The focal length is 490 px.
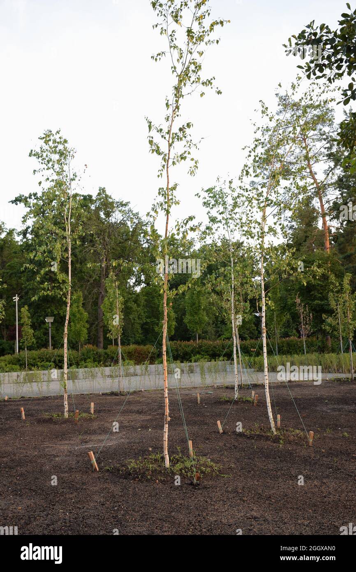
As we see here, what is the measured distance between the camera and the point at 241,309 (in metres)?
14.9

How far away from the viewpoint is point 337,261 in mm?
28469

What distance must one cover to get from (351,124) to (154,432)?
6765 millimetres

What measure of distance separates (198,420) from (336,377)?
424 inches

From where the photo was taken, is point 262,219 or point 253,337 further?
point 253,337

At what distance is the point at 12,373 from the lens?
63.4ft

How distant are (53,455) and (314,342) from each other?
2172 centimetres

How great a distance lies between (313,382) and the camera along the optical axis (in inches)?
735

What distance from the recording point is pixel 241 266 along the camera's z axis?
1002cm

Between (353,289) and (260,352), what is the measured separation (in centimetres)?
819

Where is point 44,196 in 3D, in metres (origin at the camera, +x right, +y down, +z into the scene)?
(-3.16, -2.10, 11.52)

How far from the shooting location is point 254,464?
277 inches

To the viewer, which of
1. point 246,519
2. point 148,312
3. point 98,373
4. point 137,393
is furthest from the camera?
point 148,312

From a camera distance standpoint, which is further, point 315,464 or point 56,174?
point 56,174

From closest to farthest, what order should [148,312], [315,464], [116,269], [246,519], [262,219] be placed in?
[246,519] → [315,464] → [262,219] → [116,269] → [148,312]

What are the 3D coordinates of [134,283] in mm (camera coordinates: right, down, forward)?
(-3369, -208, 37844)

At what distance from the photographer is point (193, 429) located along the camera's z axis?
9570 mm

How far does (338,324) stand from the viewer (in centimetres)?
2144

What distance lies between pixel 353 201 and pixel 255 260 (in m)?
20.7

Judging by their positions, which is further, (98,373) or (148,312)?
(148,312)

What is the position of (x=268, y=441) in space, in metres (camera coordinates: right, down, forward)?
(1.57, 2.69, 8.44)

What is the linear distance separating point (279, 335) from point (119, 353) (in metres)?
20.7

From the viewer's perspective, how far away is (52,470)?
690 centimetres
